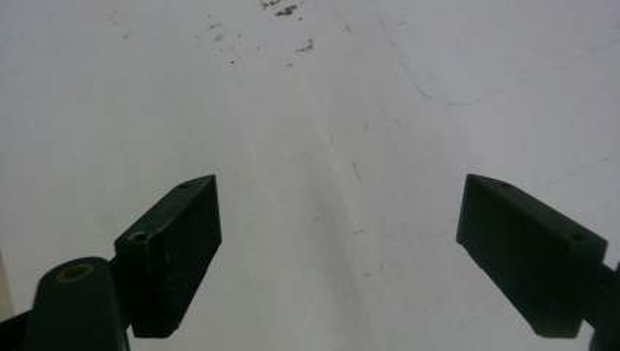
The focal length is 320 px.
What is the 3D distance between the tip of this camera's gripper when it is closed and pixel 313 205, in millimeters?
99

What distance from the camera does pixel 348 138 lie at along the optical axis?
0.713ft

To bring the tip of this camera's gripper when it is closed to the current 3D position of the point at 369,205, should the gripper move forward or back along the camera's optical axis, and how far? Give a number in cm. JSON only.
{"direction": "forward", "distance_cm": 9.7}

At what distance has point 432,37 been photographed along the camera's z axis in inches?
9.03

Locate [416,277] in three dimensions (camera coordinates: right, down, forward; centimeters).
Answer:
(6.8, 6.5, 20.1)

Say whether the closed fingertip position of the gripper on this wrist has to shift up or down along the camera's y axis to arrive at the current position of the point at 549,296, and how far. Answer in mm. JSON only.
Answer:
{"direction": "down", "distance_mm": 20}

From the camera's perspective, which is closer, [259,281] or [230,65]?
[259,281]

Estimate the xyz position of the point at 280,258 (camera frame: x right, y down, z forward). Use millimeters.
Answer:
(-19, 53, 204)

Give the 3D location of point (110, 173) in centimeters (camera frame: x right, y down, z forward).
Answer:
(-13.6, -0.1, 21.5)

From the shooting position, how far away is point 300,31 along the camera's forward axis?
0.232 meters

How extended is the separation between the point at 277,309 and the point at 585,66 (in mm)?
271

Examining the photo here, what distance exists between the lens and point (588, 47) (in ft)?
0.743

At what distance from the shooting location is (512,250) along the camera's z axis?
0.259 feet

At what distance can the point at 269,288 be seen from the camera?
201 millimetres

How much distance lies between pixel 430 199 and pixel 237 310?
5.64 inches

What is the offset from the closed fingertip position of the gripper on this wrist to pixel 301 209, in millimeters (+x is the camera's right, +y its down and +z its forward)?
(-14, 16, 97)

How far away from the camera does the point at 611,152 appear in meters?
0.213

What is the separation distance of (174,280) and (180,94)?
18.4 cm

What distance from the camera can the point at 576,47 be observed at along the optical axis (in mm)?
227

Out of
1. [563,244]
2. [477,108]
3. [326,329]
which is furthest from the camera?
[477,108]

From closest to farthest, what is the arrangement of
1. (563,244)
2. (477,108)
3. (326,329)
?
(563,244) < (326,329) < (477,108)

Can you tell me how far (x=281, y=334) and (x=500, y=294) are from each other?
0.140 m

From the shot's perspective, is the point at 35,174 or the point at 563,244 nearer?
the point at 563,244

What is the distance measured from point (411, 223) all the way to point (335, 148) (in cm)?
7.0

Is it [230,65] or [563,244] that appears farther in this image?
[230,65]

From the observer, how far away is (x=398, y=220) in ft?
0.681

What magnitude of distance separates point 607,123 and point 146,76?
0.323 m
